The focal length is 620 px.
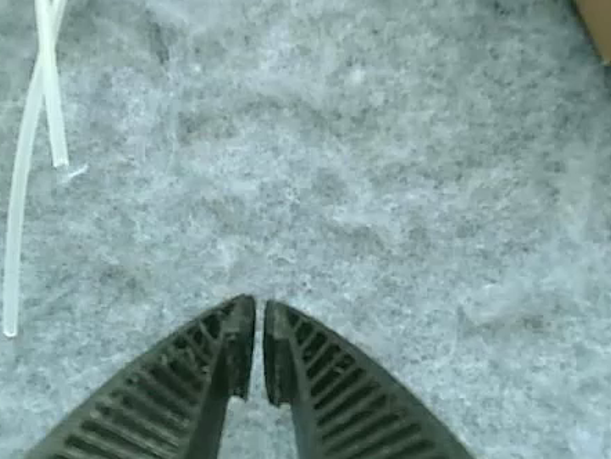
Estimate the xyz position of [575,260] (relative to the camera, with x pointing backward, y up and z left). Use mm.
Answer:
(-136, -7, -59)

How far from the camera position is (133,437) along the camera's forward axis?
91mm

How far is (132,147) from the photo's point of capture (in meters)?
0.15

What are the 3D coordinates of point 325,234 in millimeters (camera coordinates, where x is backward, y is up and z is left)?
(-140, -1, -5)

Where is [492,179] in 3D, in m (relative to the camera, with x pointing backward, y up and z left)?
(-0.139, 0.011, -0.042)

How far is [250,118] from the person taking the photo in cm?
14.4

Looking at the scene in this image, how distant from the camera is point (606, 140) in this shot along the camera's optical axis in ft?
0.46

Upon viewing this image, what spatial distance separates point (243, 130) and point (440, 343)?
65 mm

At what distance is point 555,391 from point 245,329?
0.07 m

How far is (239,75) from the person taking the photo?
0.15 m

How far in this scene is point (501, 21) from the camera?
14.3 centimetres

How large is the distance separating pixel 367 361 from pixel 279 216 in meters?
0.04

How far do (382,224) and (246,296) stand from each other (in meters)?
0.03

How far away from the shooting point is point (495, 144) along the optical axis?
14.0cm

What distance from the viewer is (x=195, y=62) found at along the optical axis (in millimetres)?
147

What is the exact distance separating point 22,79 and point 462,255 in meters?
0.11

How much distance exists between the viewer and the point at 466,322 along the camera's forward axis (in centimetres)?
13.6

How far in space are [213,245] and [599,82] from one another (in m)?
0.10
